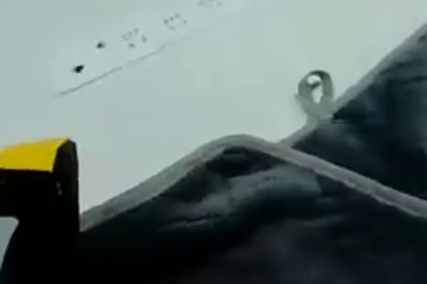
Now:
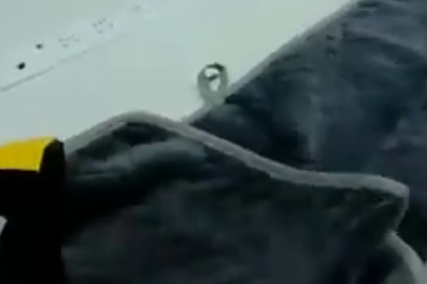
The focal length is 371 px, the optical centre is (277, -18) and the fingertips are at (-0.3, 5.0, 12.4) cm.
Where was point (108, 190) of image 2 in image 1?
[203, 236]
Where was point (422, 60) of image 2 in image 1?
out of view
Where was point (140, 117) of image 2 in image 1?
[239, 142]
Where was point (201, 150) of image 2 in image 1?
[314, 181]
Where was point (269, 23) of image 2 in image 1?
[369, 21]
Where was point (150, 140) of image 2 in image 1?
[251, 169]
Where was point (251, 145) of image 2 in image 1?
[370, 172]
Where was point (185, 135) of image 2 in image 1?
[293, 161]
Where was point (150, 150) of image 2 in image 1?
[253, 185]
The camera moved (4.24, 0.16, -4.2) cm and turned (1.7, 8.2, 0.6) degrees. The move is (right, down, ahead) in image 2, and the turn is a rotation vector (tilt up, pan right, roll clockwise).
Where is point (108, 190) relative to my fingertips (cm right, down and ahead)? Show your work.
Same point in image 1: (203, 236)
Lens distortion: large, but it has little effect on this depth
With the camera's turn undone = (203, 236) rotated by (-1.7, -8.2, -0.6) degrees = (146, 264)
Disparity in y = 264 − 190 = 74 px
Pixels from centre = 264 − (-18) = 282 px
Depth = (focal length × move down − pixels from centre × move ahead) / disparity = (371 × 0.16 − 282 × (-4.2)) / 74 = (59.36 − (-1184.4)) / 74 = 1243.76 / 74 = 16.8 cm
Right of the camera ≈ -9.4 cm
Down from the camera ≈ 11.7 cm
From the fingertips = (right, down, depth) − fingertips = (-9.4, 11.7, 16.8) − (-0.3, 5.0, 12.4) = (-9.1, 6.7, 4.4) cm
Between the fingers? no
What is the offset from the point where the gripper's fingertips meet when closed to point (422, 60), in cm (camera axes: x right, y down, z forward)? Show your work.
Same point in image 1: out of view, so can't triangulate
Depth by eye ≈ 29.3 cm
Right of the camera ≈ 12.3 cm
Down from the camera ≈ 6.6 cm
From the fingertips = (right, down, depth) − fingertips = (12.3, 6.6, 29.3) − (-0.3, 5.0, 12.4) = (12.6, 1.6, 16.9) cm
Between the fingers? no
